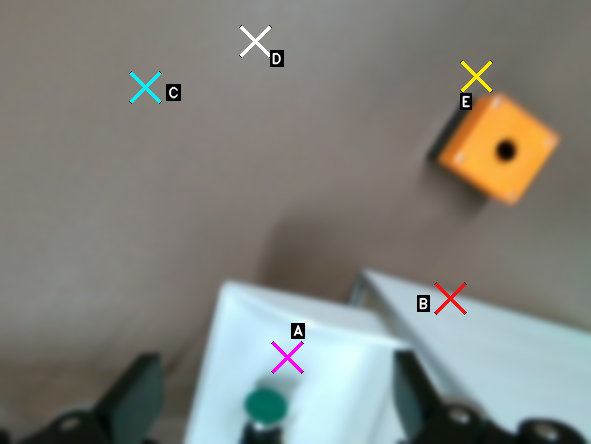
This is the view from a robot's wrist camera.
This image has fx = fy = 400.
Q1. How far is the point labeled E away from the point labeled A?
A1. ~33.8 cm.

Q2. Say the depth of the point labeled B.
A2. ~42.7 cm.

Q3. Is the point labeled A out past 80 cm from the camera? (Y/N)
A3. N.

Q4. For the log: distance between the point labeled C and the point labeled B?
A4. ~38.3 cm.

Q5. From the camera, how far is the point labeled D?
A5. ~37.6 cm.

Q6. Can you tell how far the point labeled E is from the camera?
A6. ~40.0 cm.

